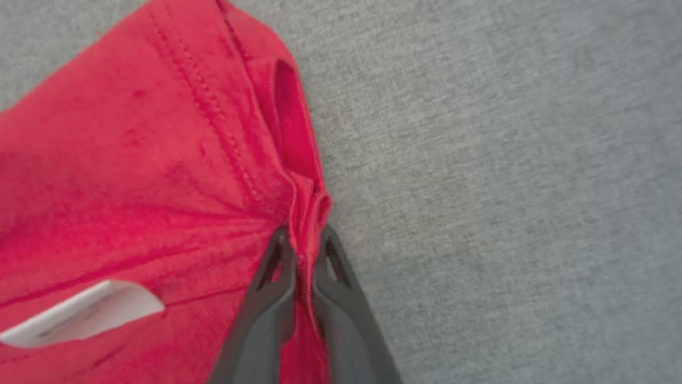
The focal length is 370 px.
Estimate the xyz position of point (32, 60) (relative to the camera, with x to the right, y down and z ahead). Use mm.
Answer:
(-103, -45, 109)

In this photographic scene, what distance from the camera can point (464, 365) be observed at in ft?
0.346

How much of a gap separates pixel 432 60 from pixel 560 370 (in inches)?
3.69

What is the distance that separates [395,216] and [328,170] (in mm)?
23

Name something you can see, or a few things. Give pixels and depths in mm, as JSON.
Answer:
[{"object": "grey cushion", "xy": [557, 124], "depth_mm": 111}, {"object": "red shirt", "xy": [75, 236], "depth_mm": 98}]

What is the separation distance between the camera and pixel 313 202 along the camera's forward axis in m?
0.097

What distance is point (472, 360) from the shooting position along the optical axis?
0.347 ft

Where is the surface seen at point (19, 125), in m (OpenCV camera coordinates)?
(-0.092, -0.019, 0.092)

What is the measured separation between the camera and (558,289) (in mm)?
108

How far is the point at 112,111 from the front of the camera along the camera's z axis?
0.097m

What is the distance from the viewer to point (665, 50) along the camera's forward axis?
0.114 metres

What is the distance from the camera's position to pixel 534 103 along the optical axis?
11.1 cm

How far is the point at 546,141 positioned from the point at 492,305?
48 millimetres

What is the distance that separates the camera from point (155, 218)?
100mm

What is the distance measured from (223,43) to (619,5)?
0.115 m
